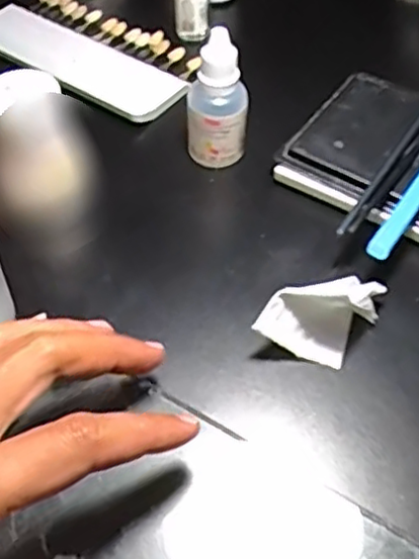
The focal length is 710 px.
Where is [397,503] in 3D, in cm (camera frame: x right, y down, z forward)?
(7.1, 8.4, 27.5)

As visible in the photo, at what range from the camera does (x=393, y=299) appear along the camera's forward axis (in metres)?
0.33

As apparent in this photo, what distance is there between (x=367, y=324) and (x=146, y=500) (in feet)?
0.40

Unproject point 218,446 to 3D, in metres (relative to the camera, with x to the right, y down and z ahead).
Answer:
(0.004, 0.065, 0.285)

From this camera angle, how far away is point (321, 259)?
34.3 cm

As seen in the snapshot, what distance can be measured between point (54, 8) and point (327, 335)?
1.010 ft

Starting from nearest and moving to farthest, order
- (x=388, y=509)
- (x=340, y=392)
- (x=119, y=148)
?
(x=388, y=509) → (x=340, y=392) → (x=119, y=148)

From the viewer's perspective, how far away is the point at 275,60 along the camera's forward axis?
0.52m

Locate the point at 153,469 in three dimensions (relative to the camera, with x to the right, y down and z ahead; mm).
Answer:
(-21, 72, 280)

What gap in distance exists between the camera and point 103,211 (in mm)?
366

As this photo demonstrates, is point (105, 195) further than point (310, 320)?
Yes

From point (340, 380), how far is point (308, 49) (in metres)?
0.31

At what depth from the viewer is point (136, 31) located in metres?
0.45

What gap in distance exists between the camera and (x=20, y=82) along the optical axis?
0.34 m

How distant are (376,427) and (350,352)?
0.115ft

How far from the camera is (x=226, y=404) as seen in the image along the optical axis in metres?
0.30

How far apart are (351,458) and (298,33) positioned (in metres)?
0.34

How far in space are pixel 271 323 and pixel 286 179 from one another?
10.1 cm

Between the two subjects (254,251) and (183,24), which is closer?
(254,251)

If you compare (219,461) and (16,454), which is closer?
(16,454)

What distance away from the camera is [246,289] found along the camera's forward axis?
339 millimetres

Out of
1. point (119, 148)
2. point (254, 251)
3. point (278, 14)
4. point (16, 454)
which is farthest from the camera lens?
point (278, 14)

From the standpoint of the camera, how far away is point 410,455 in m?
0.29
